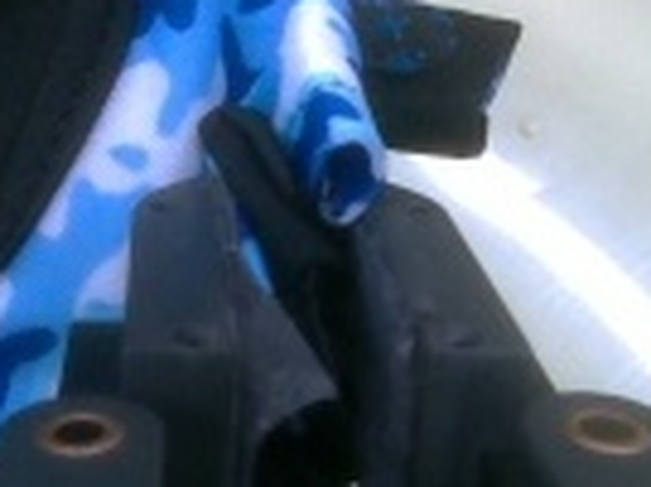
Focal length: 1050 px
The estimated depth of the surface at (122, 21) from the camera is 8.7 centimeters.
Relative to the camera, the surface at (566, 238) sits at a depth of 19.7 centimeters.
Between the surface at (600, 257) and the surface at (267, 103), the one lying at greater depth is the surface at (600, 257).
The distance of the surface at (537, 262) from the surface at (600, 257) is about 1.1 centimeters.
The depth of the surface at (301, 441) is 8.4 centimeters.
